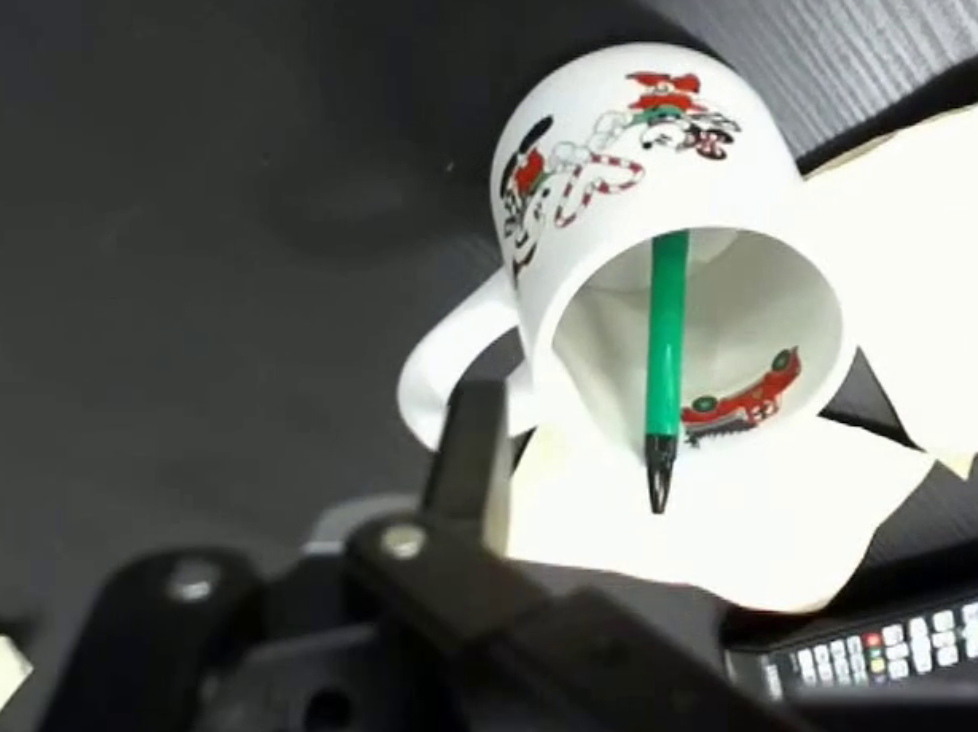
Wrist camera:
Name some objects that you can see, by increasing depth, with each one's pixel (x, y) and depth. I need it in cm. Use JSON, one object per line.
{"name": "white mug", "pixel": [618, 148], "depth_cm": 32.0}
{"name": "green pen", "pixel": [669, 252], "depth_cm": 35.1}
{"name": "small red toy car", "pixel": [708, 416], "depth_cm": 35.4}
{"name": "beige paper napkin", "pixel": [782, 522], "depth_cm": 50.5}

